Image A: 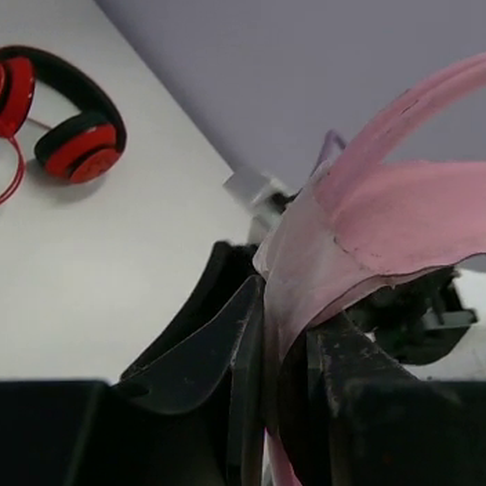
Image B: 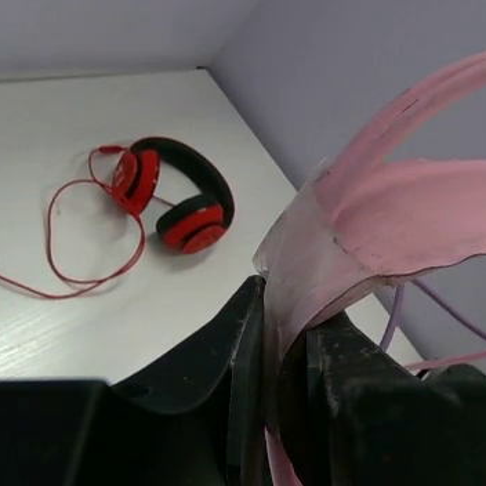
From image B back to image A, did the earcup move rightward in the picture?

No.

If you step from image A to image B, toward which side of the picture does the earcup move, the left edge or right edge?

Right edge.

